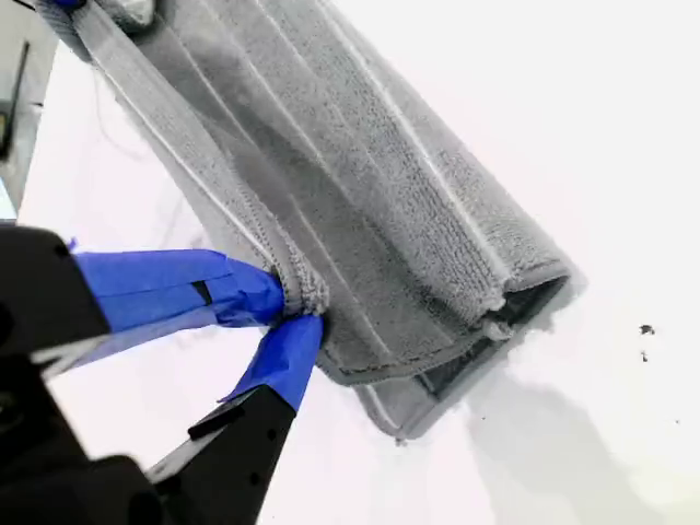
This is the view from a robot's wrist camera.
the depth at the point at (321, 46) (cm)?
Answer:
The camera is 20.8 cm from the point at (321, 46).
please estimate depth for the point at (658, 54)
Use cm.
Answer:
I'd estimate 14.7 cm.
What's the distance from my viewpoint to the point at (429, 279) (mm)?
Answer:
Roughly 170 mm from the viewpoint.
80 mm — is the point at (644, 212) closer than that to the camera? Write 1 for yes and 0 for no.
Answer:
0
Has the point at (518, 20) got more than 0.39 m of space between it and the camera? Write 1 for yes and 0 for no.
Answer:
0
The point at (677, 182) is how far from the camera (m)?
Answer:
The camera is 0.147 m from the point at (677, 182).
